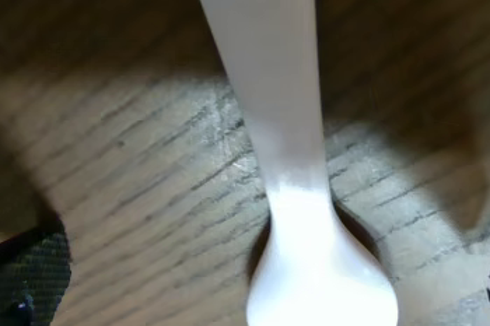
Give me the side offset to the white plastic utensil at (322, 308), measured from the fingertips.
Right by 11 millimetres
Need depth of the white plastic utensil at (322, 308) from the camera.
~102 millimetres
